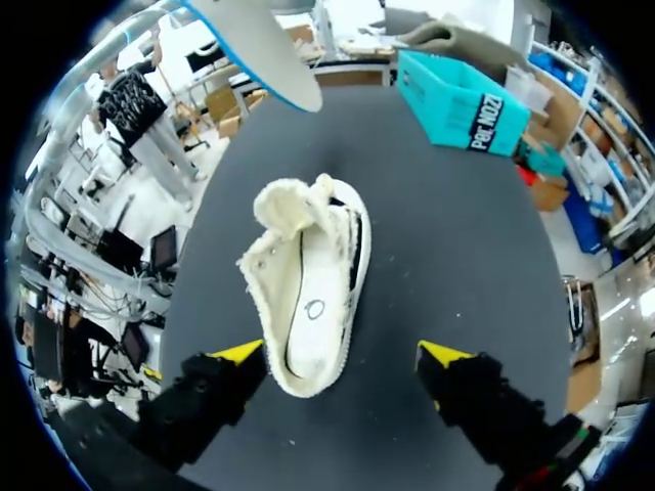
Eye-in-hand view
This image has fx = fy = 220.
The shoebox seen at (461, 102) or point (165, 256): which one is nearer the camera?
The shoebox seen at (461, 102)
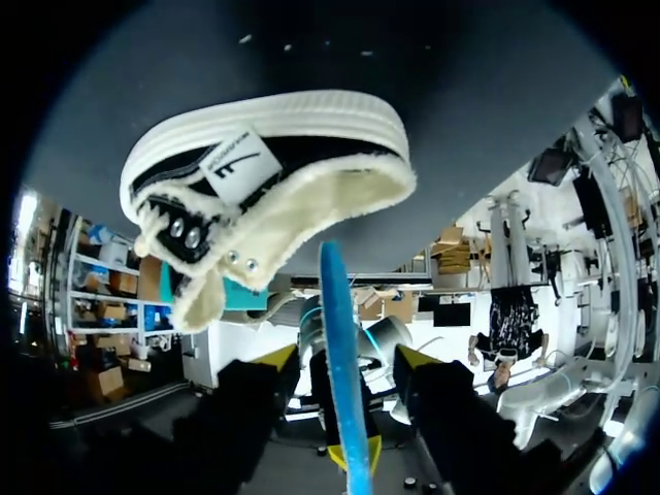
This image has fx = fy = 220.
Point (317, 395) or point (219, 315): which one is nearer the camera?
Point (219, 315)
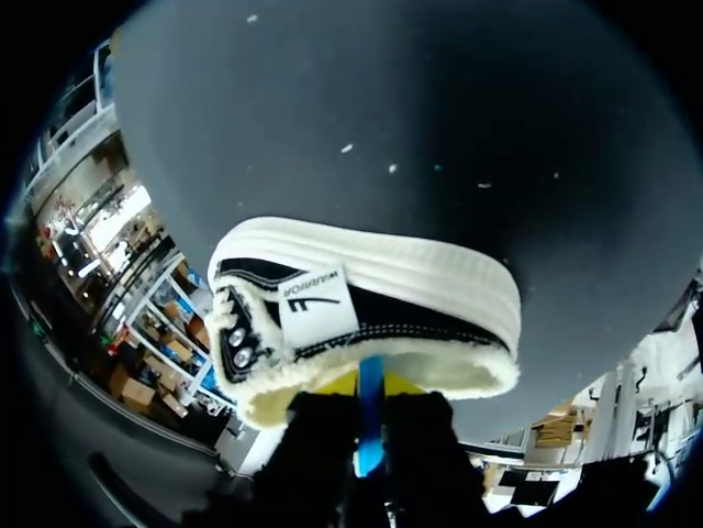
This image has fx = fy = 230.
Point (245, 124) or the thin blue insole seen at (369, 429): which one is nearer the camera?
The thin blue insole seen at (369, 429)
